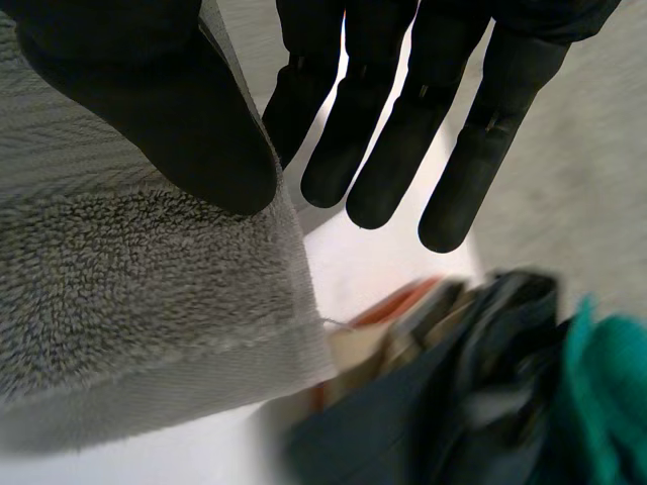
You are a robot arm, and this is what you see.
Along the camera's viewing axis, pixel [507, 328] is 258 millimetres out.
Seen from the camera, pixel [552, 191] lies at a depth of 559 millimetres.
The distance between the lens and pixel [590, 450] is 186 millimetres.
In the real scene, pixel [278, 128] and pixel [610, 32] are separated by 555 millimetres, point to point.
From the camera's viewpoint, the closer of pixel [278, 128] and pixel [294, 405] is pixel [278, 128].
Along the camera's viewing axis, pixel [535, 388] is 217 millimetres out.
The depth of pixel [610, 32] is 485 millimetres.
